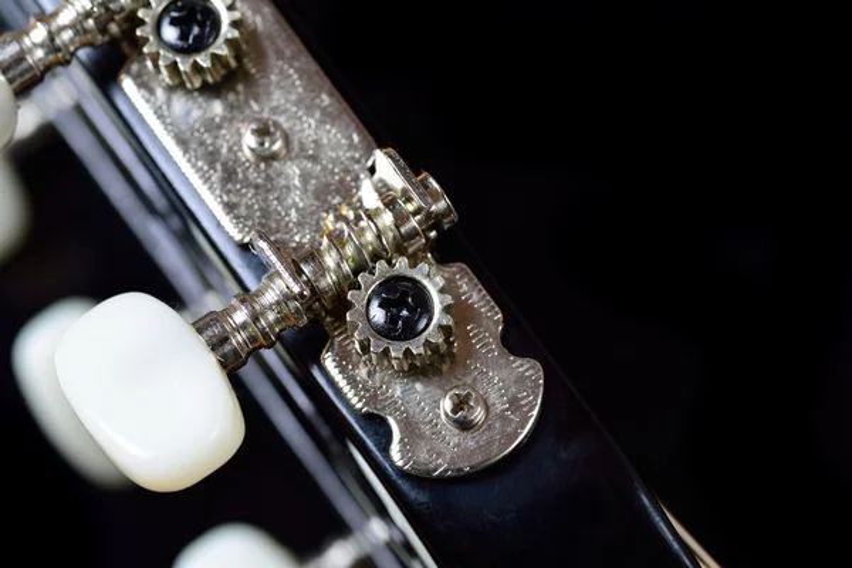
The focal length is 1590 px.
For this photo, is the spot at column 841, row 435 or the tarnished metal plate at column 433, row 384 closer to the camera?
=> tarnished metal plate at column 433, row 384
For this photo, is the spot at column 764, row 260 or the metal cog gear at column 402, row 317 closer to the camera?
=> metal cog gear at column 402, row 317
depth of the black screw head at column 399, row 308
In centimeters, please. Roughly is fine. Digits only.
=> 15
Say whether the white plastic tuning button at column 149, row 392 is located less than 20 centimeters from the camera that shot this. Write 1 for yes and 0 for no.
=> 1
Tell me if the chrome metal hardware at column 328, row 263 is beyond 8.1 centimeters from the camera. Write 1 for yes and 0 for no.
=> 1
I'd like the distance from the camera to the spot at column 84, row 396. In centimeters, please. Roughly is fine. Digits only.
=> 14
